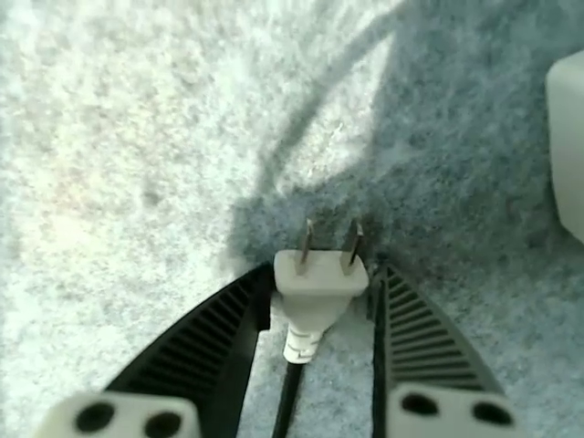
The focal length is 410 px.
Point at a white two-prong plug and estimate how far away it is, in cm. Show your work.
Pixel: (317, 282)
Edge pixels: (282, 295), (368, 284)
Size in pixels = sqrt((368 - 282)^2 + (295 - 284)^2) = 87 px
Actual size: about 2.3 cm
Depth = focal length * actual size / size in pixels = 410 * 2.3 / 87 = 10.8 cm
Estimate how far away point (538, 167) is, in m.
0.108
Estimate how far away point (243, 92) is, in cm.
8.7
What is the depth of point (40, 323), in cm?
11.3
